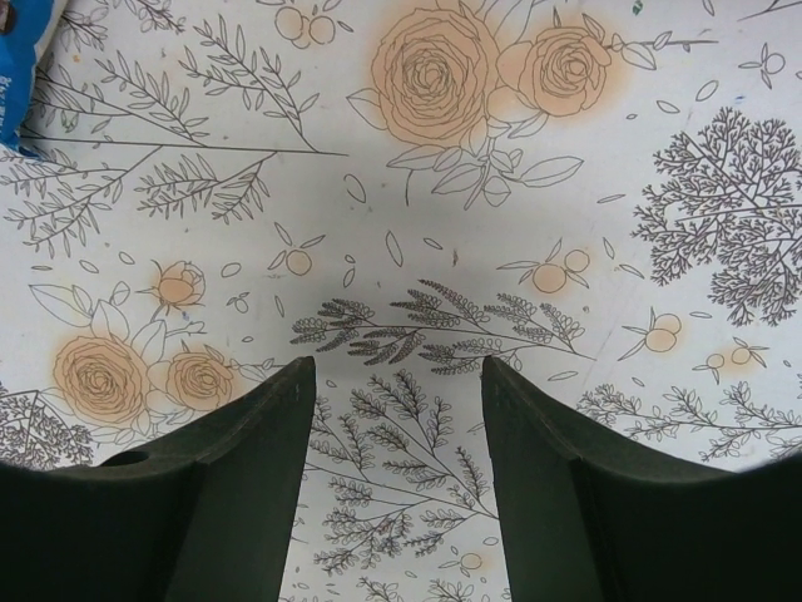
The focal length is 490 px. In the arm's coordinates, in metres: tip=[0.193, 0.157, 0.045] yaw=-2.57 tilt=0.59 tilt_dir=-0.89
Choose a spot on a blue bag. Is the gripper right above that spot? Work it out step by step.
Blue bag: at (29, 21)
Spot straight below the gripper: (404, 331)
Error right in the picture ≈ -0.110 m
Error up in the picture ≈ 0.099 m
Picture right, in the arm's axes = (cos(yaw), sin(yaw)) = (cos(-2.57), sin(-2.57)) = (-0.841, -0.541)
Picture up, in the arm's axes = (-sin(yaw), cos(yaw)) = (0.541, -0.841)
Move = error right × picture right + error up × picture up = -0.110 × (-0.841, -0.541) + 0.099 × (0.541, -0.841) = (0.146, -0.024) m
New position = tip + move = (0.193, 0.157) + (0.146, -0.024) = (0.339, 0.133) m
Distance to move = √(0.146² + (-0.024)²) = 0.148 m
Lined up (within 0.02 m)? 0.148 ≥ 0.02, so no
